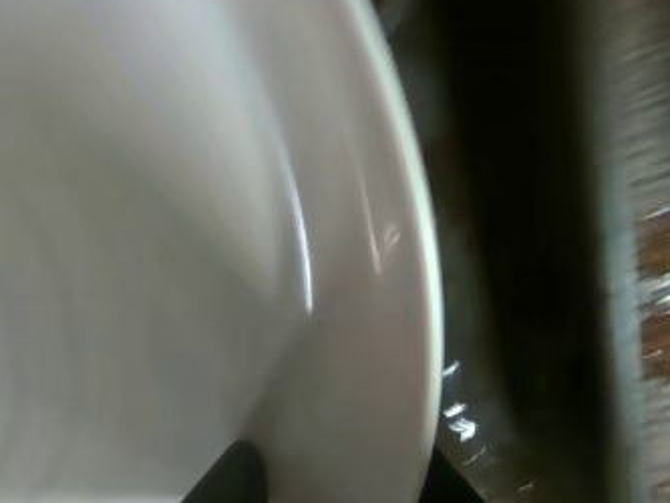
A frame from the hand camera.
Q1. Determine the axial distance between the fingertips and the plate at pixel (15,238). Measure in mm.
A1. Close to 6 mm.

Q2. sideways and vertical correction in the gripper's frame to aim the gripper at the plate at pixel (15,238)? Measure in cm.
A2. Shift 4.2 cm to the left and 3.5 cm up.

